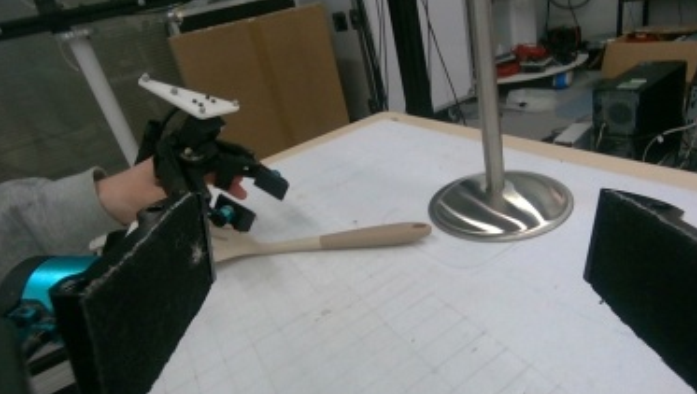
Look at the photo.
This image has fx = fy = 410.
Operator: Does the camera see the point at (x=212, y=17) from a shorter distance than the stand @ (x=501, y=206)? Write 1 for yes and 0 for no.
Robot: 0
Operator: Who's farther from the camera here, the spoon @ (x=333, y=239) or the point at (x=260, y=116)? Tell me briefly.
Robot: The point at (x=260, y=116) is the farther one.
Operator: what is distance of the point at (x=241, y=366) to the camera
Answer in mm. Tell me briefly.
Robot: Looks like 317 mm.
Operator: Out of the point at (x=479, y=249) and the point at (x=483, y=172), which is closer in? Tell me briefly.
Robot: Closer: the point at (x=479, y=249)
Operator: Please determine whether the point at (x=260, y=98) is closer to the camera than the point at (x=42, y=96). Write 1 for yes and 0 for no.
Robot: 1
Operator: Can you measure the spoon @ (x=333, y=239) to the stand @ (x=501, y=206)? Answer in mm. Tell me briefly.
Robot: ~178 mm
Operator: What's the spatial distance between the point at (x=479, y=249) and the point at (x=42, y=96)? Answer in mm. Tell me briefly.
Robot: My estimate is 3214 mm.
